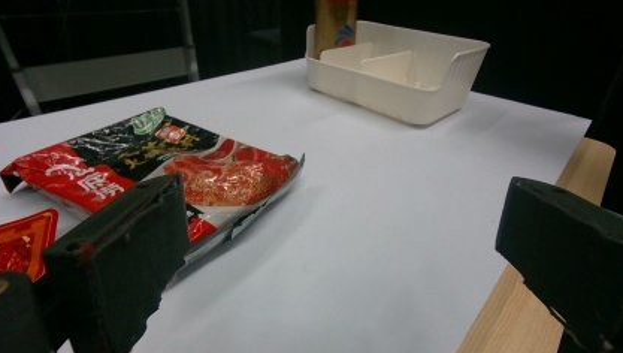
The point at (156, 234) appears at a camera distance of 7.2 centimeters.
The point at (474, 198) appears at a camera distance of 29.4 centimeters.
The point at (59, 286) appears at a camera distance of 5.4 centimeters.
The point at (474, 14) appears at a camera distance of 70.2 centimeters.
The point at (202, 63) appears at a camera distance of 235.7 centimeters.
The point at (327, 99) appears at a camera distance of 49.3 centimeters.
